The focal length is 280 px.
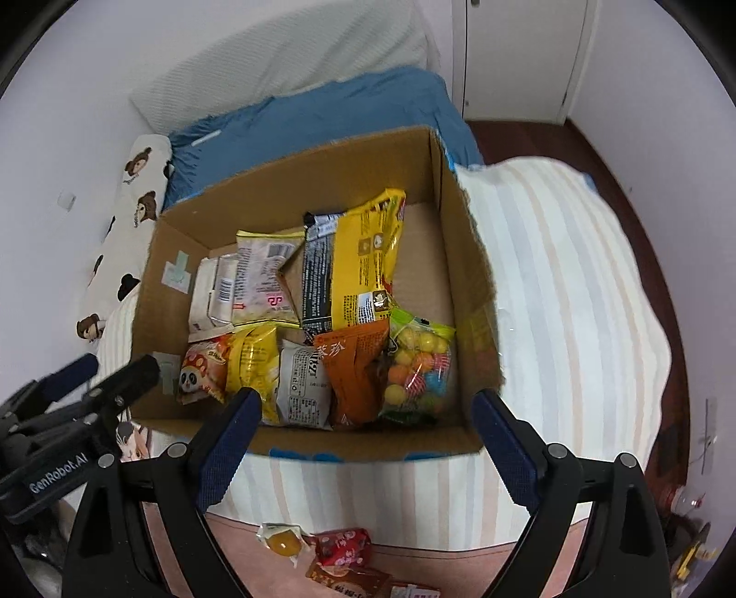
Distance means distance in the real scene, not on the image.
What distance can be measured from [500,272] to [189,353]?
1.148 ft

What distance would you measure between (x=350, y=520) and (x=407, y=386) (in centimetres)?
16.6

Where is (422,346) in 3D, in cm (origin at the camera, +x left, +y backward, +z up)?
(-4.5, -22.7, -2.7)

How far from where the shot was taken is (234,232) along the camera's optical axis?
1.079ft

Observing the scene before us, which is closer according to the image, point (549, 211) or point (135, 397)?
point (135, 397)

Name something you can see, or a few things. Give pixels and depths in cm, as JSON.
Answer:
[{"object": "white pack", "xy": [304, 387], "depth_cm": 25.7}, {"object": "yellow bag", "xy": [255, 364], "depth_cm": 25.0}, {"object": "panda pack", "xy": [203, 373], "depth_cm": 25.7}, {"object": "black-and-yellow pack", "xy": [350, 267], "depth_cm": 25.7}, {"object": "open cardboard box", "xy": [465, 258], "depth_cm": 20.8}, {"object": "cushion", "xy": [566, 295], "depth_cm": 23.7}]

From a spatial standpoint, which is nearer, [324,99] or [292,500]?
[292,500]

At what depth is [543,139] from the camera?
51.85 inches

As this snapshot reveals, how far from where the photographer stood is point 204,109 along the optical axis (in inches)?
39.28

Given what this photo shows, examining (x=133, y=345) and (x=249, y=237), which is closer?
(x=133, y=345)

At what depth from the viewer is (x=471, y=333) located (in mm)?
204

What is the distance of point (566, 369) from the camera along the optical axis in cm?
22.0

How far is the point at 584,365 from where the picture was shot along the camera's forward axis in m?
0.215

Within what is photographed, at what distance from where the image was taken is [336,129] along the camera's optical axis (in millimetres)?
884

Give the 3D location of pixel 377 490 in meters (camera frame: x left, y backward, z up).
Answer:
(-0.011, -0.240, -0.173)

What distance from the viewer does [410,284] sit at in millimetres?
280

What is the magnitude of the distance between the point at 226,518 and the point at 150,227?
1.057m

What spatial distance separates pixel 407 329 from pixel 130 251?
1099mm
